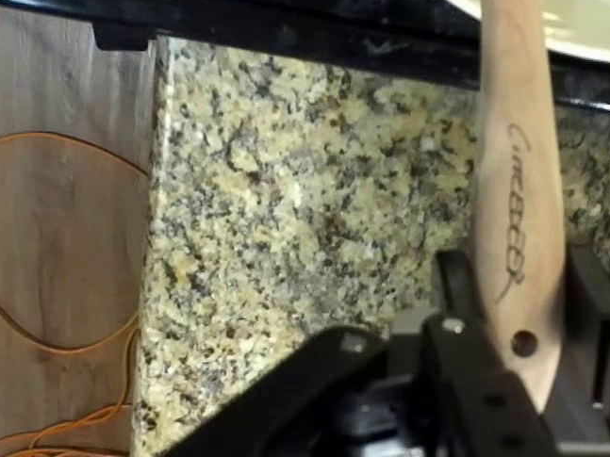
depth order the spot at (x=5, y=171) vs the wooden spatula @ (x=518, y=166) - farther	the spot at (x=5, y=171)
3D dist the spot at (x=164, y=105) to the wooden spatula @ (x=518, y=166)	25.8 centimetres
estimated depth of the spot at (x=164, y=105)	37.8 centimetres
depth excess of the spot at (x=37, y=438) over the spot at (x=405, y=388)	140.3 centimetres
